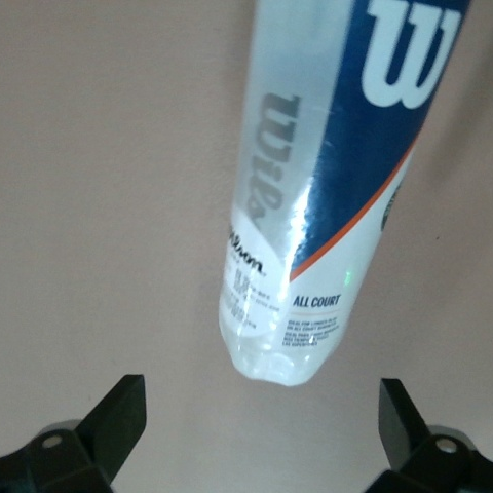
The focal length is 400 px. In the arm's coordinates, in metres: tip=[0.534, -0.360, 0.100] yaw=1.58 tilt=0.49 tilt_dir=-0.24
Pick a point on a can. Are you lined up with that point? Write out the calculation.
Can: pixel (315, 185)
Going straight down, the gripper lands at: (276, 337)
Error right in the image ≈ 0.019 m
Error up in the image ≈ 0.082 m
Image right, in the arm's axes = (cos(yaw), sin(yaw)) = (cos(1.58), sin(1.58)) = (-0.009, 1.000)
Image up, in the arm's axes = (-sin(yaw), cos(yaw)) = (-1.000, -0.009)
Move = error right × image right + error up × image up = 0.019 × (-0.009, 1.000) + 0.082 × (-1.000, -0.009) = (-0.082, 0.018) m
Target = tip + move = (0.534, -0.360) + (-0.082, 0.018) = (0.452, -0.342) m
Length of the move = √((-0.082)² + 0.018²) = 0.084 m
Lined up (within 0.02 m)? 0.084 ≥ 0.02, so no
